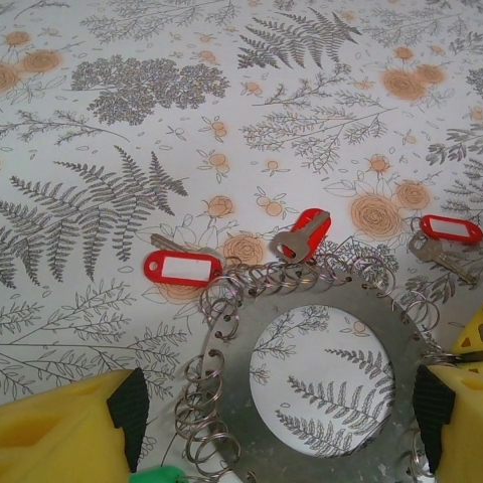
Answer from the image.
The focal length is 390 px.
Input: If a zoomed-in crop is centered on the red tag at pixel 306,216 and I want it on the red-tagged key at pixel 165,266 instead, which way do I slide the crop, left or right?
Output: left
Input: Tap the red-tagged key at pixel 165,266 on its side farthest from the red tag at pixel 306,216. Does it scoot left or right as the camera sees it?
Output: right
